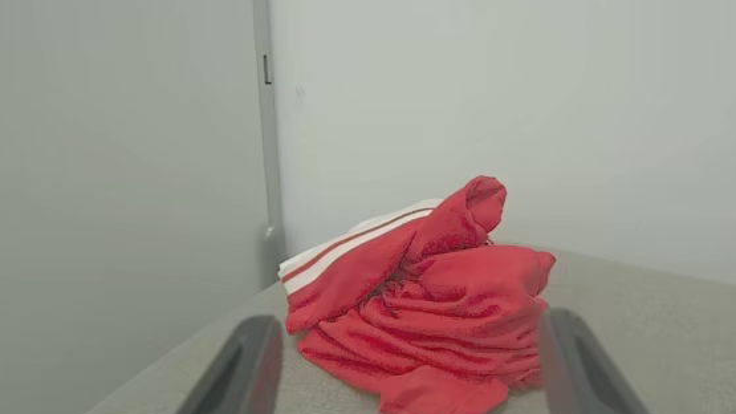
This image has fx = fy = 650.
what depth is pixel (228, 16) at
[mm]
That's 784 mm.
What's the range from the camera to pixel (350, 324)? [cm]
Somewhere near 37.4 cm.
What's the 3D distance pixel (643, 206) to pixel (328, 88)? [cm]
About 40.4 cm, straight-line.
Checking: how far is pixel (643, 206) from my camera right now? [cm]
That's 69.2 cm.
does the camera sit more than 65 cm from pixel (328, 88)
yes
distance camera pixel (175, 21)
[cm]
Around 71.3 cm.
